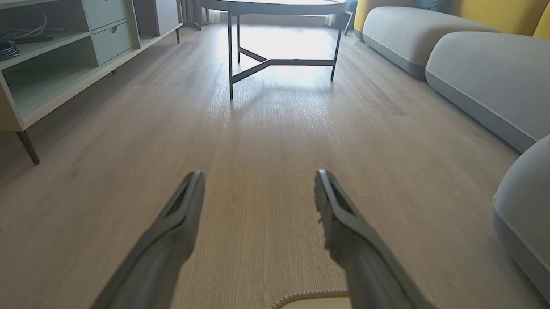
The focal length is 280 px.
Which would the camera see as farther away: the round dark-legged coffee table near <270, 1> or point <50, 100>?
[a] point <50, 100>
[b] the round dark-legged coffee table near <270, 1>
[b]
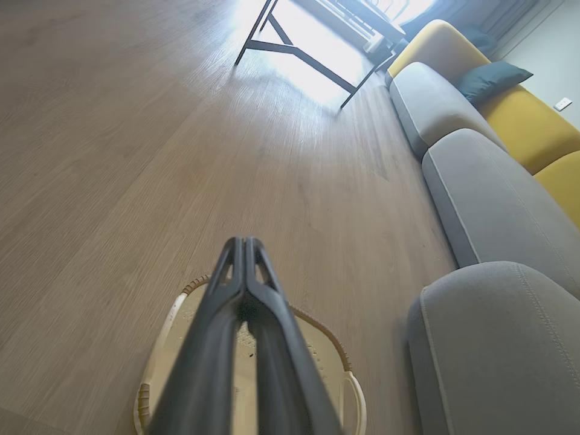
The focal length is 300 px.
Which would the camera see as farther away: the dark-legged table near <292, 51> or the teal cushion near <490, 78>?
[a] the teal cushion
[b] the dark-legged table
[a]
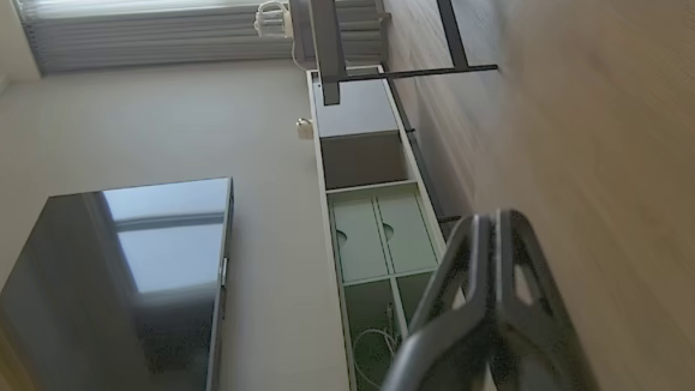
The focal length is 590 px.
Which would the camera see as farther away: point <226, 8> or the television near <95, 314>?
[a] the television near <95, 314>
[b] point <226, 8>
[b]
